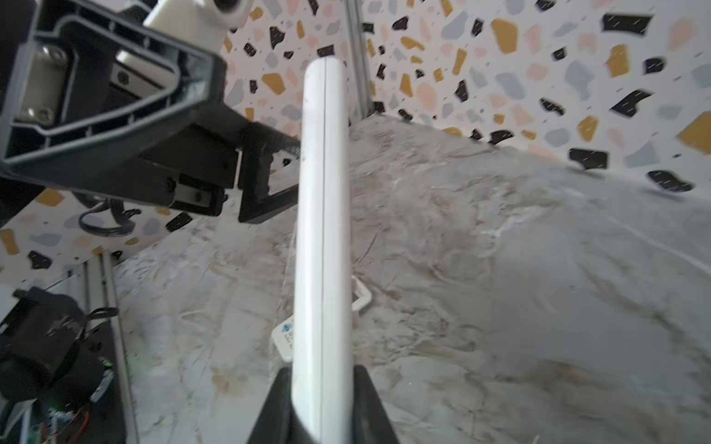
Is the remote near (322,200) farther from the camera than pixel (397,364), or is it the other way around? Pixel (397,364)
Checking: how far is pixel (183,125) from my camera right now in m? About 0.092 m
What distance separates pixel (18,165) from the camera in m? About 0.090 m
Give me the direct distance from pixel (315,282) to pixel (183,125). [m] About 0.063 m
For the log: distance between pixel (397,364) and the remote near (322,200) in m? About 0.320 m
